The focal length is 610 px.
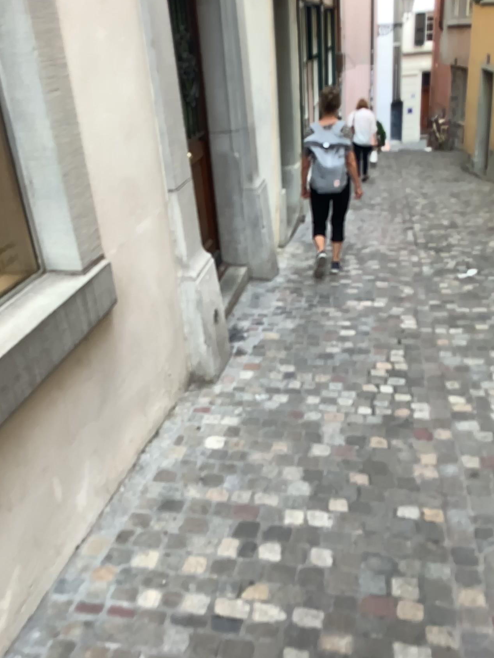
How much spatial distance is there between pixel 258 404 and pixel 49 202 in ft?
5.07

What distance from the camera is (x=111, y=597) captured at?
6.41ft

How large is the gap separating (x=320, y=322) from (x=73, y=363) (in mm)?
2439

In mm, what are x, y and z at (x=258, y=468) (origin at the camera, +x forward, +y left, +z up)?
(2643, -49, -605)

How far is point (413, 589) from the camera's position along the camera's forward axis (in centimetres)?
197

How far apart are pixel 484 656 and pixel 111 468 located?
1.52 m

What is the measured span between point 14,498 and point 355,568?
3.68 ft

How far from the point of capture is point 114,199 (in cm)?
250

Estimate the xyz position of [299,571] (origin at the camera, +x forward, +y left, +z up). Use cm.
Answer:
(205, -18, -81)

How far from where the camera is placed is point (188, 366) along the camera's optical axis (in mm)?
3458

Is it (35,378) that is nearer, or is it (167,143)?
(35,378)

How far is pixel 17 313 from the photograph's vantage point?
74.9 inches

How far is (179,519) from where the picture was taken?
2.33 meters

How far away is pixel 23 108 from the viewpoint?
6.62 feet

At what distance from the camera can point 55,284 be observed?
2.12m

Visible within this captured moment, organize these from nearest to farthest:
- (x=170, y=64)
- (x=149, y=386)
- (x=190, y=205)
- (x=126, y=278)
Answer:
(x=126, y=278)
(x=149, y=386)
(x=170, y=64)
(x=190, y=205)

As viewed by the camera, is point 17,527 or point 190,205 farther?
point 190,205

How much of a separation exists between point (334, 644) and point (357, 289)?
11.4 feet

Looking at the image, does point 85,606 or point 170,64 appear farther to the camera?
point 170,64

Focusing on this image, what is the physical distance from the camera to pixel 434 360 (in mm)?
3627

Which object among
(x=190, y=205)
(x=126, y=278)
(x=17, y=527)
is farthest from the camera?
(x=190, y=205)

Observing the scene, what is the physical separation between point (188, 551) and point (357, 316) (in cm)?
259

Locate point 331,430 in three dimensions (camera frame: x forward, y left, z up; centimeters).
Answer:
(292, -40, -49)
